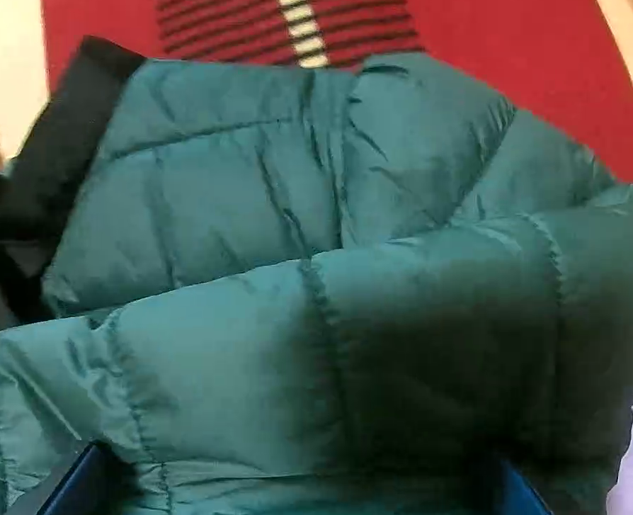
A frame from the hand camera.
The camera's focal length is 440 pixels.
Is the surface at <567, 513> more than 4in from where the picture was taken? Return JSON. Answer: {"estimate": false}
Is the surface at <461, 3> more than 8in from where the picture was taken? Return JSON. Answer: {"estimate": false}
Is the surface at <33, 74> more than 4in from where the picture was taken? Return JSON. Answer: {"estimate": true}
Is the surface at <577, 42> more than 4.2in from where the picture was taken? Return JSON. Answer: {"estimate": true}
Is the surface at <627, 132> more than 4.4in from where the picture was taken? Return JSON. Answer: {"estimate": true}
